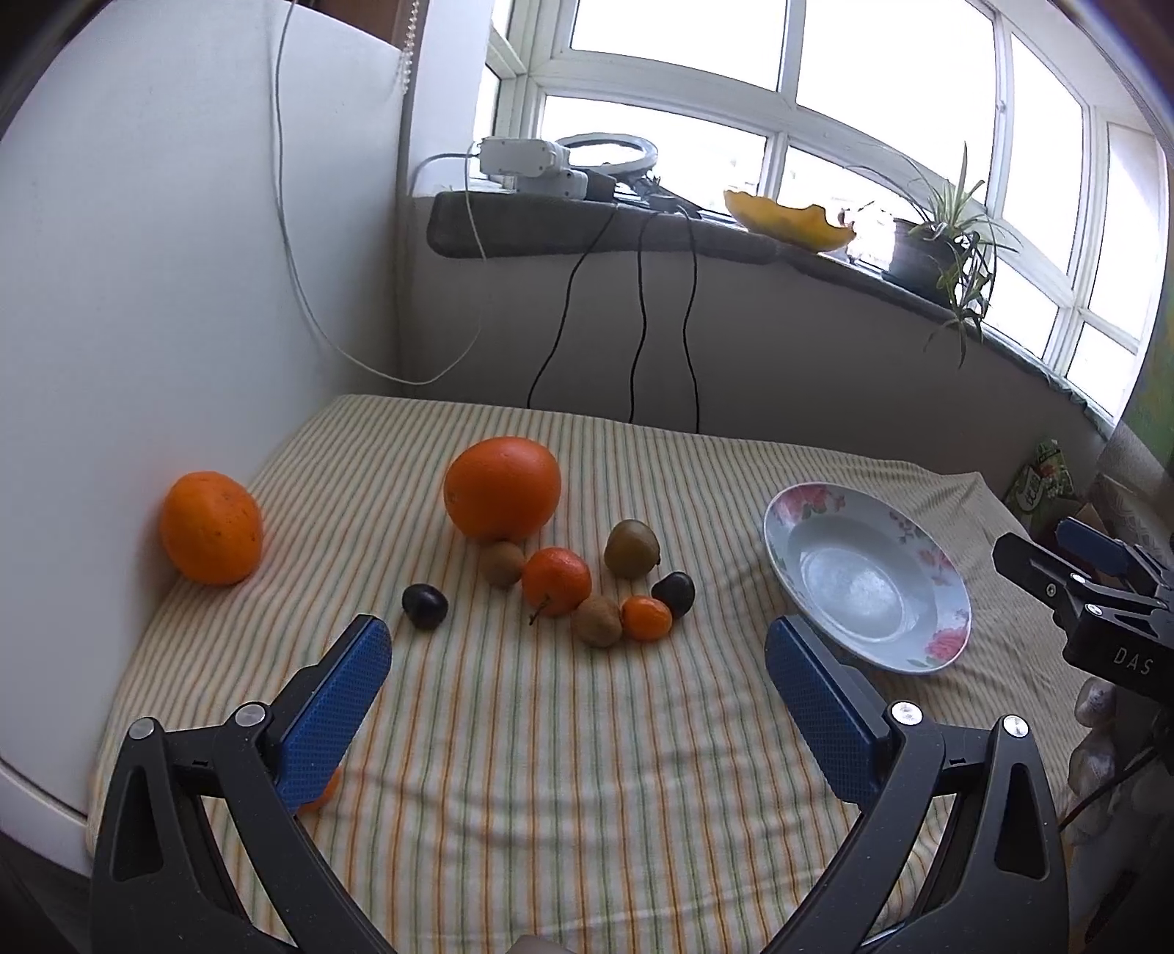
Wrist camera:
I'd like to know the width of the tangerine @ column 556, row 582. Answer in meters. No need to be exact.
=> Close to 0.04 m.
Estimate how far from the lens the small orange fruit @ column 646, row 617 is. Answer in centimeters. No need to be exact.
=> Roughly 23 cm from the viewpoint.
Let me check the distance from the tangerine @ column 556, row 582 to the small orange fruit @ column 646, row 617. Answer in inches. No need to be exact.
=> That's roughly 2 in.
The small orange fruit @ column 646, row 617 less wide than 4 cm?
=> Yes
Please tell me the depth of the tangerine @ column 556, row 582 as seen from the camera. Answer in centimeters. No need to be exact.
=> The depth is 23 cm.
